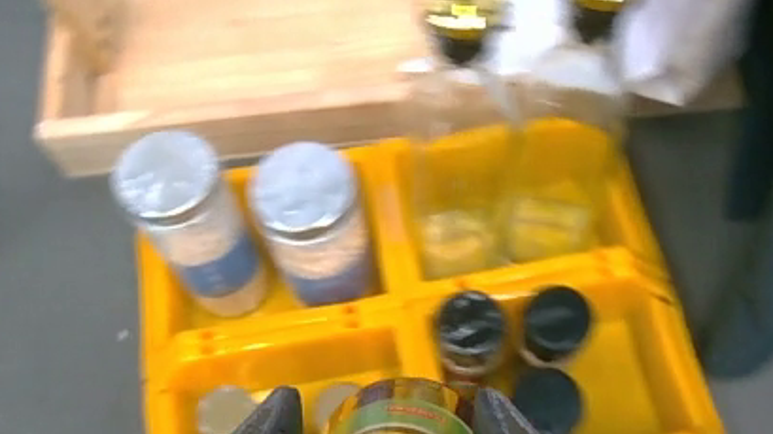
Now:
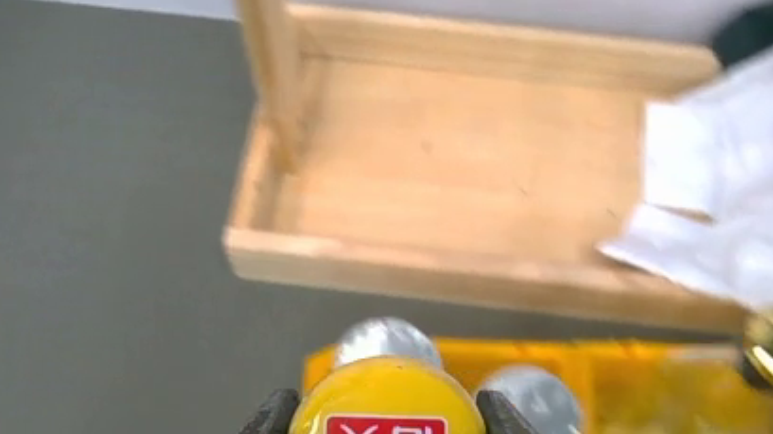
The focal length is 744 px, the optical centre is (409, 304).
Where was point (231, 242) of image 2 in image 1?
[43, 134]
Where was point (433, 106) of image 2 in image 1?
out of view
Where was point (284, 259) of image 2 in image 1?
[99, 141]
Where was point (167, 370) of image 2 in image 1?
[12, 273]
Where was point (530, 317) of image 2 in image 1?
hidden
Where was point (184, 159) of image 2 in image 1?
[0, 84]
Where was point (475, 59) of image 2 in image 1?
out of view
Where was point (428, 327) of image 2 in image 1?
hidden
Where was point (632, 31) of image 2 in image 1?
out of view
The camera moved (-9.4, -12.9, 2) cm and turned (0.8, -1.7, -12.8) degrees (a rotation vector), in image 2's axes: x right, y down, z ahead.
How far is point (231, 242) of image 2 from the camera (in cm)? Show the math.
Match in image 1: (43, 134)
Lens distortion: small
With the camera's turn undone = (43, 134) rotated by (-0.8, 1.7, 12.8) degrees = (116, 74)
Shift in y = 74 - 242 = -168 px
Pixels from centre = 74 - 304 = -230 px
Depth = (focal length * move down - pixels from centre * move ahead) / shift = (744 * (-12.9) - (-230) * 2) / (-168) = (-9597.6 - (-460)) / (-168) = -9137.6 / (-168) = 54.4 cm
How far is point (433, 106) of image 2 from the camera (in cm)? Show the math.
Match in image 1: out of view, so can't triangulate
Estimated depth: about 64.7 cm
